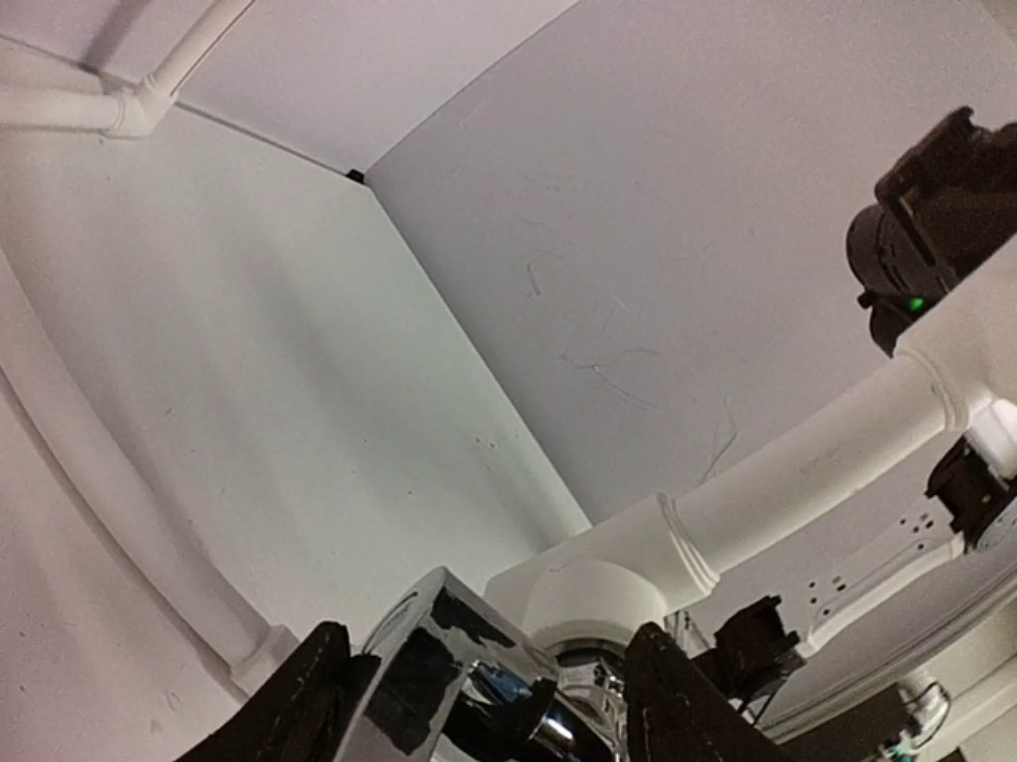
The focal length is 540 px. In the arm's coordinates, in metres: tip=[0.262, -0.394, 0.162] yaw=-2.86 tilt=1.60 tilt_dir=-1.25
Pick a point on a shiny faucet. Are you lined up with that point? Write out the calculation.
Shiny faucet: pixel (453, 675)
Spot straight below the gripper: (486, 649)
Error right in the image ≈ -0.004 m
Error up in the image ≈ -0.008 m
Image right, in the arm's axes = (cos(yaw), sin(yaw)) = (cos(-2.86), sin(-2.86)) = (-0.961, -0.278)
Image up, in the arm's axes = (-sin(yaw), cos(yaw)) = (0.278, -0.961)
Move = error right * image right + error up * image up = -0.004 * (-0.961, -0.278) + (-0.008) * (0.278, -0.961) = (0.002, 0.009) m
Target = tip + move = (0.262, -0.394) + (0.002, 0.009) = (0.264, -0.385) m
Distance to move = sqrt(0.002^2 + 0.009^2) = 0.009 m
Lined up (within 0.02 m)? 0.009 < 0.02, so yes
